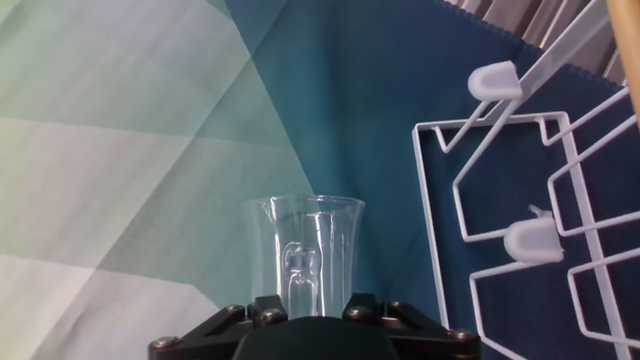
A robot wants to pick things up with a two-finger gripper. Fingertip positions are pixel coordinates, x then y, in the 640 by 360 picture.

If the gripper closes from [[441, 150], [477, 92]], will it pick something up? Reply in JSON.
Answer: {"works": true}

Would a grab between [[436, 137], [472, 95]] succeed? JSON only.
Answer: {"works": true}

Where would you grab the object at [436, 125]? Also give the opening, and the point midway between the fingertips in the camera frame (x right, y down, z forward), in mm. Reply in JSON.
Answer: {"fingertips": [[449, 117], [482, 135]], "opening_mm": 27, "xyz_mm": [102, -35, 323]}

